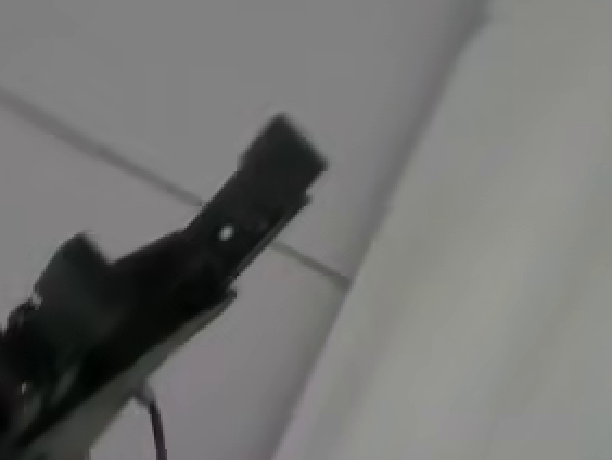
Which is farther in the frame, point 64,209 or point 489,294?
point 64,209

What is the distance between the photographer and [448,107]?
887mm

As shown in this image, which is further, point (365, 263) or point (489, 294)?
point (365, 263)

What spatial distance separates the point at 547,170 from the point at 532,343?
0.117 metres

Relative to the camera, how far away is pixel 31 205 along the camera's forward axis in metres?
0.854

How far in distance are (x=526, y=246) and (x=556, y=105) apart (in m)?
0.095

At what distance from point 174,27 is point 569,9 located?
10.81 inches

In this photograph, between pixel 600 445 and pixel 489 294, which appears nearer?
pixel 600 445

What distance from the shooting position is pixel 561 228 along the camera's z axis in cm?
62.7

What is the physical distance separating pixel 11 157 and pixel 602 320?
17.62 inches

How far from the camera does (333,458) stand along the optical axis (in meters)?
0.767

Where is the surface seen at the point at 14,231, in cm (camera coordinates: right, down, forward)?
(-18.8, 0.1, 85.0)

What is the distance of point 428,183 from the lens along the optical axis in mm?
842

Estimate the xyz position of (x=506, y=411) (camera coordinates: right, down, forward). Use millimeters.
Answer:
(90, 81, 586)

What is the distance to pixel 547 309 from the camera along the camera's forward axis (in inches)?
23.55

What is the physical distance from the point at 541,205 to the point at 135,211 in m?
0.313

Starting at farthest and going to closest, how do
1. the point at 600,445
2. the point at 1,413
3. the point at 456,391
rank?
the point at 456,391, the point at 600,445, the point at 1,413

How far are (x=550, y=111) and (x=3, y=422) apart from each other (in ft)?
1.314

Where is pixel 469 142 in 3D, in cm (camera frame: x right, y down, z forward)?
(10.1, -5.4, 80.9)

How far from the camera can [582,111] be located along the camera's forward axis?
2.199 ft

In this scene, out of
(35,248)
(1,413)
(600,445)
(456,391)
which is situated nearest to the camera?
(1,413)

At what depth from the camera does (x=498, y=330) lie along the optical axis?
0.638 meters

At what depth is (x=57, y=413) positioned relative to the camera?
39.9 centimetres
